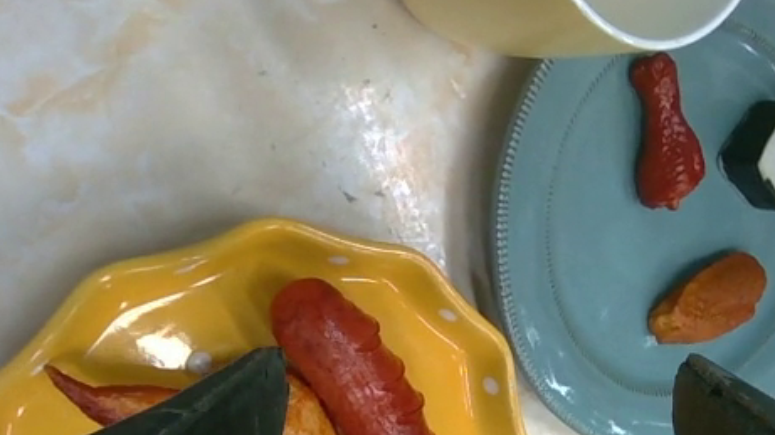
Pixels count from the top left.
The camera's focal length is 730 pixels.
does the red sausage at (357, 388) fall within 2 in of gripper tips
No

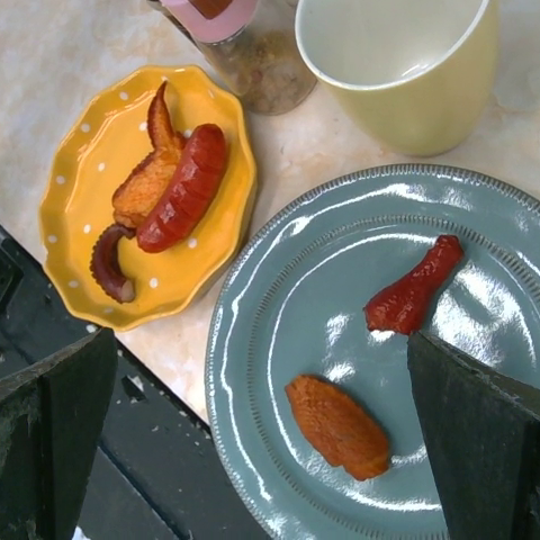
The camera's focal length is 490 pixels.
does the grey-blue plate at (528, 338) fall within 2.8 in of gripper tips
No

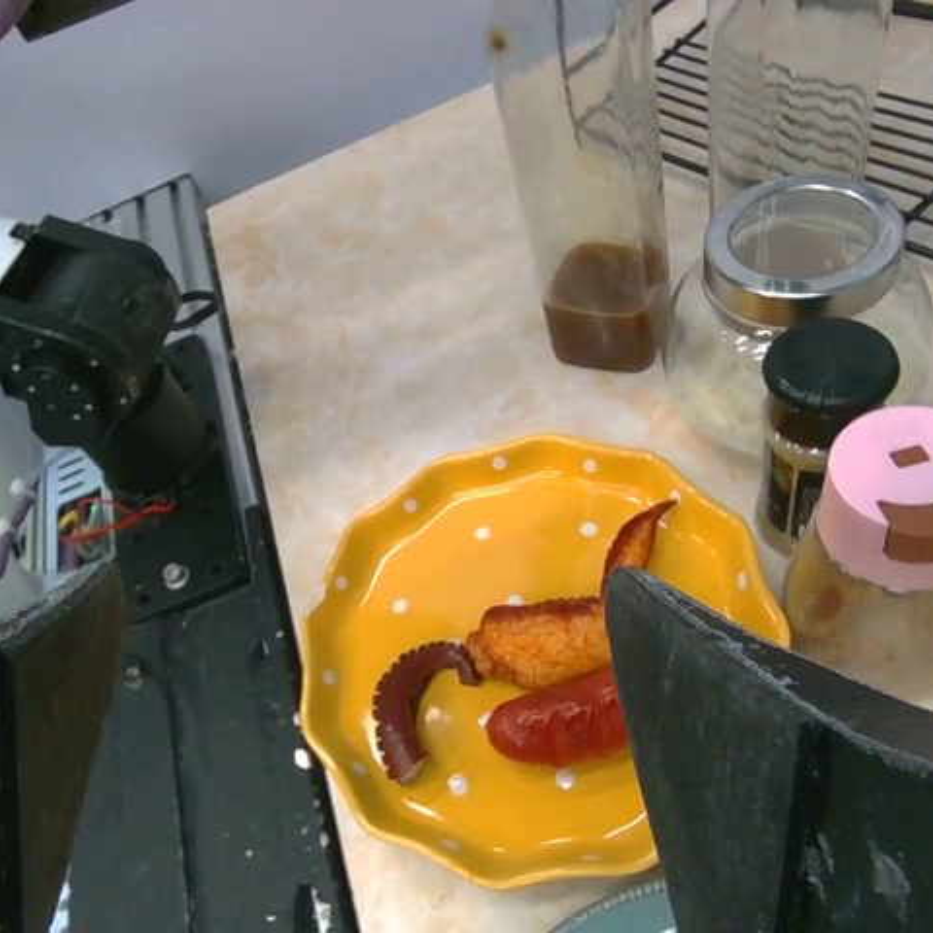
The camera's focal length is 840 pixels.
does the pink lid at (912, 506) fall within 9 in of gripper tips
Yes

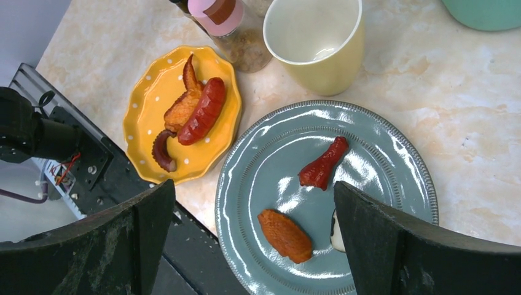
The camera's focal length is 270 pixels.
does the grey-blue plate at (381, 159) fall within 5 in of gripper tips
No

